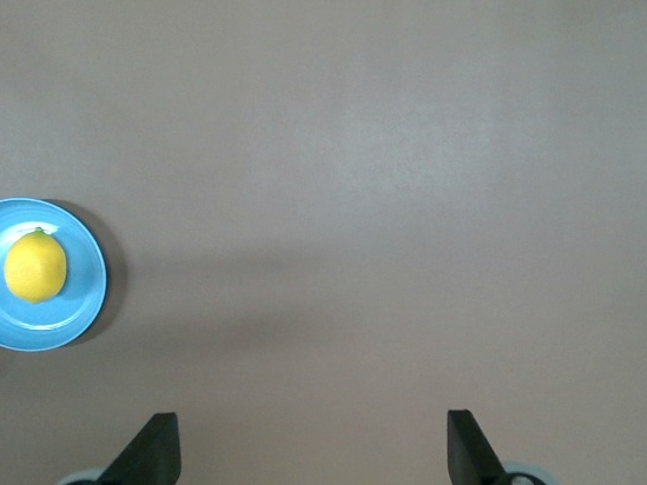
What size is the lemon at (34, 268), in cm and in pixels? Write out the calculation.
Physical size ≈ 7.5 cm
Edge pixels: (12, 292), (58, 245)
Size in pixels = √((58 - 12)² + (292 - 245)²) = 66 px
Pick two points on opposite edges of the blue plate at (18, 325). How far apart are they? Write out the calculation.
Physical size ≈ 20.0 cm
Edge pixels: (35, 199), (35, 351)
Size in pixels = 351 - 199 = 152 px
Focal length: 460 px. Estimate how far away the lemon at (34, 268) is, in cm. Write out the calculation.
Distance = focal length × physical size / size in pixels = 460 × 7.5 / 66 = 52.3 cm
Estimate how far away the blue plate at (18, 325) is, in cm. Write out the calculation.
Distance = focal length × physical size / size in pixels = 460 × 20.0 / 152 = 60.5 cm
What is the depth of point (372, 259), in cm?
61.7
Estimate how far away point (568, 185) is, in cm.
61.3
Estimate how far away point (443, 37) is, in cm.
58.4
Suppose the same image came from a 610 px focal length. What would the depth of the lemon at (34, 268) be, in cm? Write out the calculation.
Distance = focal length × physical size / size in pixels = 610 × 7.5 / 66 = 69.3 cm
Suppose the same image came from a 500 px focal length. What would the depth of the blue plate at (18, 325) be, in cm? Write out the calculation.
Distance = focal length × physical size / size in pixels = 500 × 20.0 / 152 = 65.8 cm
